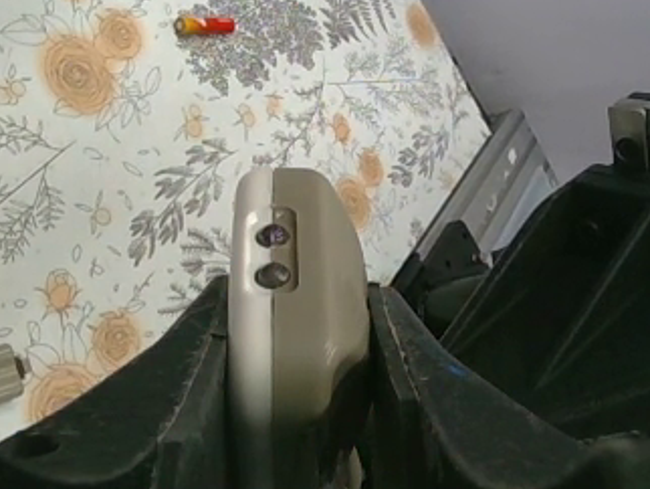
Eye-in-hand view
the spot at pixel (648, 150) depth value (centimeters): 17.2
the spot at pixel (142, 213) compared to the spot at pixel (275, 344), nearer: spot at pixel (275, 344)
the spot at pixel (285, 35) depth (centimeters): 55.0
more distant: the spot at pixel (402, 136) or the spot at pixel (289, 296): spot at pixel (402, 136)
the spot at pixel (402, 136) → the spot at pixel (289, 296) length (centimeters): 53.3
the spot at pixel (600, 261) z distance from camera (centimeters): 16.9
